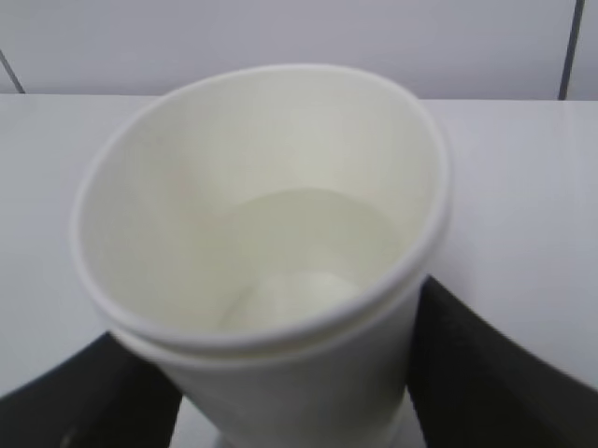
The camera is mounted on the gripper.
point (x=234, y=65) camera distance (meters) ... 0.313
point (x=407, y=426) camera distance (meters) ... 0.136
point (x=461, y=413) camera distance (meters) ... 0.089
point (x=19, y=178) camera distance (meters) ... 0.280
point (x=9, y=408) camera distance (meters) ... 0.068
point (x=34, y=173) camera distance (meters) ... 0.282
